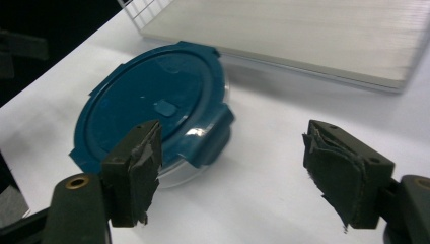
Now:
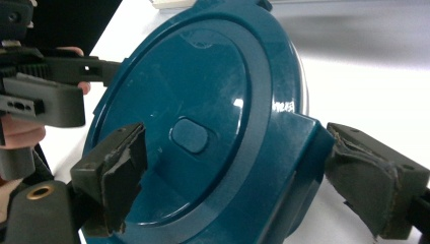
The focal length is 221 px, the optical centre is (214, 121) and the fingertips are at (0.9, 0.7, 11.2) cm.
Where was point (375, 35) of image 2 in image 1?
[272, 83]
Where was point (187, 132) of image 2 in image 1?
[164, 107]
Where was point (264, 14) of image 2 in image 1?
[214, 58]
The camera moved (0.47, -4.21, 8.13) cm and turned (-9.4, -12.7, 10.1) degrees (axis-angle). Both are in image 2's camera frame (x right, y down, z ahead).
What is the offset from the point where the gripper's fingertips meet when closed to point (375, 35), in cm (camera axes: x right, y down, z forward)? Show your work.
Match in image 1: (272, 83)
Lens distortion: small
Corrected for the turn = (272, 83) rotated by (9.4, 12.7, -10.1) degrees = (320, 23)
Shift in x = 320 - 375 = -55 px
Pixels from centre = 320 - 214 = 106 px
Depth = (focal length * move right - pixels from centre * move ahead) / shift = (221 * 0.47 - 106 * 8.13) / (-55) = (103.87 - 861.78) / (-55) = -757.91 / (-55) = 13.8 cm
Right of the camera ≈ 10.2 cm
Down from the camera ≈ -5.5 cm
Offset = (right, down, depth) - fingertips = (10.2, -5.5, 13.8) - (0.9, 0.7, 11.2) = (9.3, -6.2, 2.6) cm
Is that point where the fingertips would close? no
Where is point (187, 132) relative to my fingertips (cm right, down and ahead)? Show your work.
Match in image 1: (164, 107)
Lens distortion: small
Corrected for the turn = (164, 107) rotated by (9.4, 12.7, -10.1) degrees = (208, 76)
Shift in y = 76 - 132 = -56 px
Pixels from centre = 76 - 121 = -45 px
Depth = (focal length * move down - pixels from centre * move ahead) / shift = (221 * (-4.21) - (-45) * 8.13) / (-56) = (-930.41 - (-365.85)) / (-56) = -564.56 / (-56) = 10.1 cm
Right of the camera = (x - centre x) * depth / focal length = (187 - 214) * 10.1 / 221 = -1.2 cm
Down from the camera = (y - centre y) * depth / focal length = (132 - 121) * 10.1 / 221 = 0.5 cm
Offset = (right, down, depth) - fingertips = (-1.2, 0.5, 10.1) - (0.9, 0.7, 11.2) = (-2.1, -0.2, -1.1) cm
Is that point where the fingertips would close? maybe
